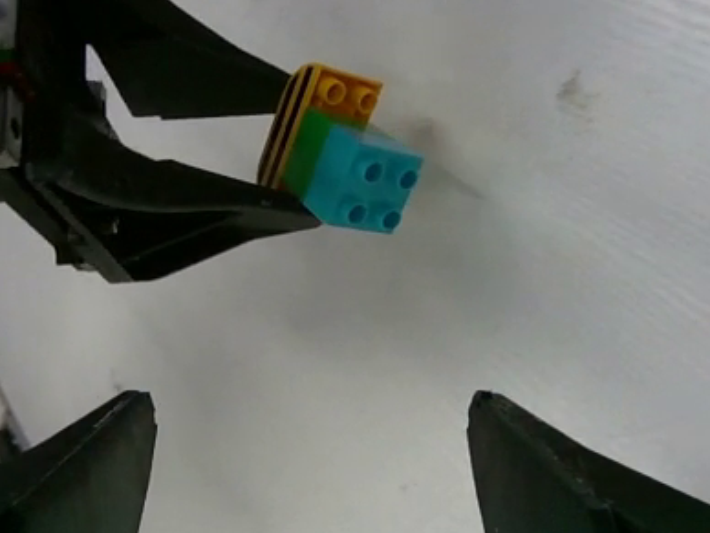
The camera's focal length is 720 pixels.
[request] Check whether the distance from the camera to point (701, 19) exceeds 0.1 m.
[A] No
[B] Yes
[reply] B
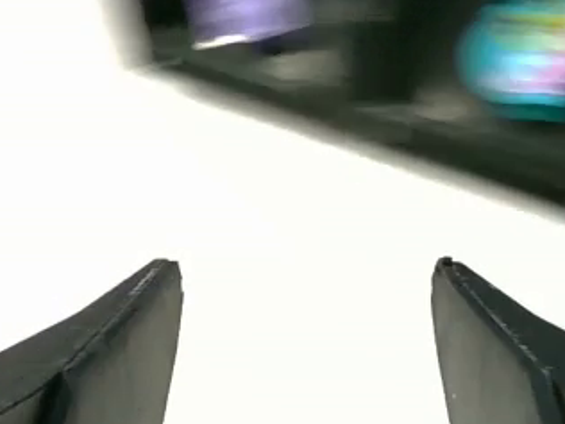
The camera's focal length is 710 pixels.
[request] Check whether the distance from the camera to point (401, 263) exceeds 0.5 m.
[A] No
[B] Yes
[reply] A
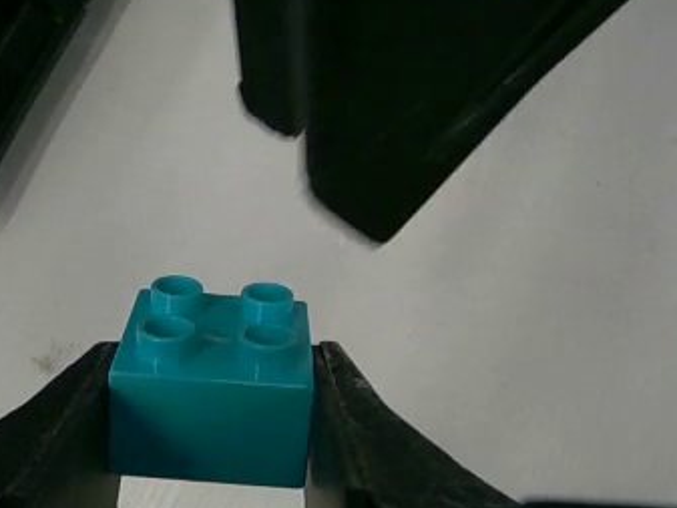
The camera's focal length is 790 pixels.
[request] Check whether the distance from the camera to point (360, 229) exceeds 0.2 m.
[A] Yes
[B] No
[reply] B
